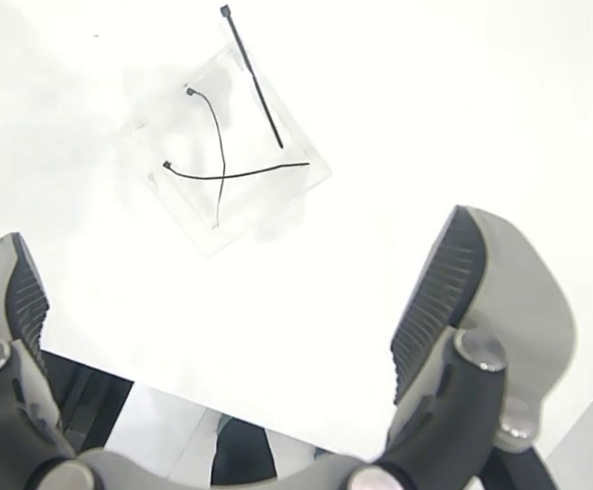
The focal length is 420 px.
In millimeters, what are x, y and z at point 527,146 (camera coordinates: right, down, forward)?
(147, -67, 296)

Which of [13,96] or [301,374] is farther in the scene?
[301,374]

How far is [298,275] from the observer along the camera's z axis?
1.010ft

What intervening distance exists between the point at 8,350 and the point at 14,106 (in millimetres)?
228

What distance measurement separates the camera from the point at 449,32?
261 mm

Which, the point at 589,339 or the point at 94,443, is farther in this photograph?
the point at 94,443

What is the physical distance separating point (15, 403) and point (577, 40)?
0.337m

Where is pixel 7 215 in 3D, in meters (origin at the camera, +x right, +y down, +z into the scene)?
(-0.203, -0.020, 0.257)

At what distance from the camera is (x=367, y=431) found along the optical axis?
367mm

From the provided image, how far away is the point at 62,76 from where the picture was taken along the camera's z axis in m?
0.231

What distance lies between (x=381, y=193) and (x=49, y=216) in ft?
0.758

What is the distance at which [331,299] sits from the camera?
0.319 m

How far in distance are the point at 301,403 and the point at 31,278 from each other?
28.4 cm

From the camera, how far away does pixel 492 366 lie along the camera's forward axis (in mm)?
82

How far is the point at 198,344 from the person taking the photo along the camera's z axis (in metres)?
0.317

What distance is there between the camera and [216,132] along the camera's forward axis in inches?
10.26

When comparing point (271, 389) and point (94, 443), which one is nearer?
point (271, 389)
